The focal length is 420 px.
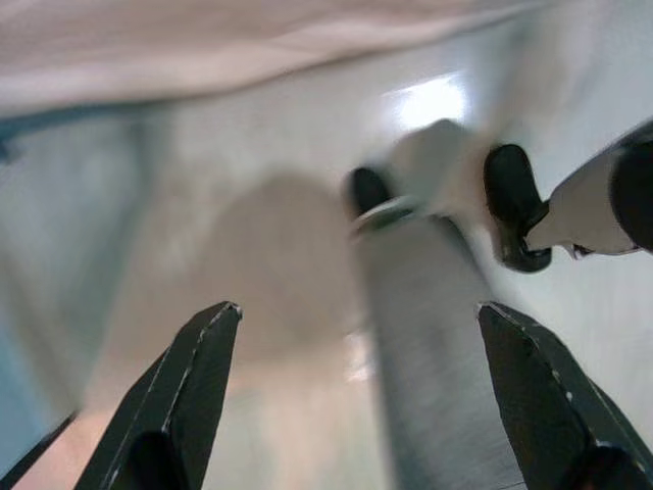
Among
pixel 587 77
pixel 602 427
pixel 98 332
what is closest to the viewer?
pixel 602 427

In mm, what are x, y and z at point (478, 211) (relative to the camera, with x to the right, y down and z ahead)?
(233, -50, 656)

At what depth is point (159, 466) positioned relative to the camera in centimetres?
6.9

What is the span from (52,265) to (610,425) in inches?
37.27

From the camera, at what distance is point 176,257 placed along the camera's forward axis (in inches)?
29.26

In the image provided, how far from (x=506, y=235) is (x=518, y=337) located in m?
0.590

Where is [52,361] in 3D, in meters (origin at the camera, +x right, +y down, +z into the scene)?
(-0.562, 0.240, 0.838)

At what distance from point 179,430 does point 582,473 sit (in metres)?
0.068

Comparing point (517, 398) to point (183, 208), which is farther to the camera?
point (183, 208)

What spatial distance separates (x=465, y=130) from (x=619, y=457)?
2.037 ft

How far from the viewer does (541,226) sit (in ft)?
1.750

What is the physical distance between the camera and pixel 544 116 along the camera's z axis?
61.4cm

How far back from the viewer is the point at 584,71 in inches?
23.34

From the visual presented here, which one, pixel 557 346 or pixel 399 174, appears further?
pixel 399 174

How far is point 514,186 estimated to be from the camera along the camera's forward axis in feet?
1.988

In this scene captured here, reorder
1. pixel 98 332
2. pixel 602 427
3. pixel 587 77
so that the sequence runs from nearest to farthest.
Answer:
pixel 602 427 → pixel 587 77 → pixel 98 332

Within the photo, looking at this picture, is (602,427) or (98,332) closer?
(602,427)

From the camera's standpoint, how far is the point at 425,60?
59.8 cm

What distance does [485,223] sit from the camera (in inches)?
25.93

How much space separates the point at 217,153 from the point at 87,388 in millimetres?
567

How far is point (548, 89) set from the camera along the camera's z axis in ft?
1.979

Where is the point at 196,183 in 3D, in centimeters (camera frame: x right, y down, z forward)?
(-21.9, -9.8, 68.0)

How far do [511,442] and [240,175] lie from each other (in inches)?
24.51
